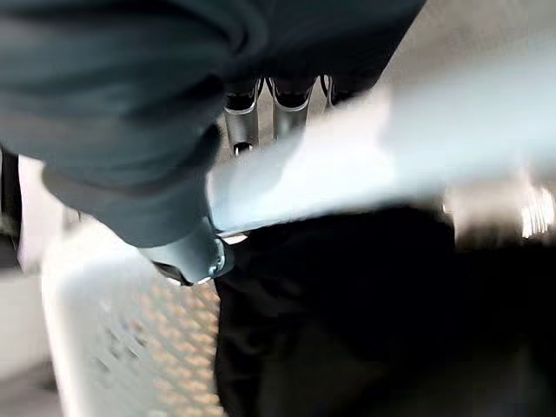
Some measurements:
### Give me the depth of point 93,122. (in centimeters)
4.2cm

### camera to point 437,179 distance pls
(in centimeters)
6.3cm

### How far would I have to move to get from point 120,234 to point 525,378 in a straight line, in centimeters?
12.8cm

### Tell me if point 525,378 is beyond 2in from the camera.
yes

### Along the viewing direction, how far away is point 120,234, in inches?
2.5in

